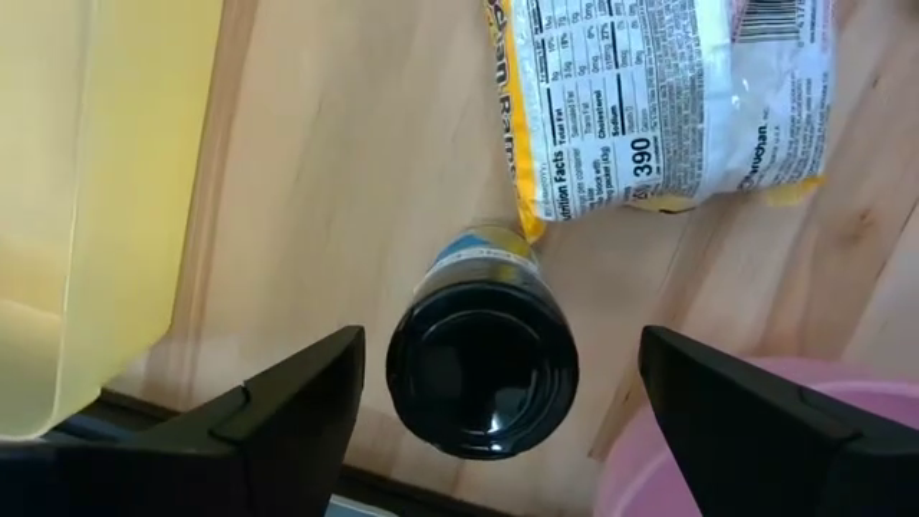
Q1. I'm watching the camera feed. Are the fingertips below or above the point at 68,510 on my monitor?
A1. Above.

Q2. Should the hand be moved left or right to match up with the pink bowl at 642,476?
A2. Right.

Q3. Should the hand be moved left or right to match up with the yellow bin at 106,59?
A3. Left.

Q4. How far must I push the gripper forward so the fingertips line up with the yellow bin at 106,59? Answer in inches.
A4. 2.1 in.

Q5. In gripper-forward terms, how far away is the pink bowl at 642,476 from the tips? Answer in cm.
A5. 1.5 cm.

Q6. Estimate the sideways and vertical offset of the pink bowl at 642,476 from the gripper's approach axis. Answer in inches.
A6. 1.8 in to the right and 2.2 in down.

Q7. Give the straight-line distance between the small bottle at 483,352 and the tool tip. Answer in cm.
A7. 1.4 cm.

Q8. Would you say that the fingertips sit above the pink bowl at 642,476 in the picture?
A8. Yes.

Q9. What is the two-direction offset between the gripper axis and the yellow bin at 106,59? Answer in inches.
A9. 4.6 in to the left and 2.6 in up.

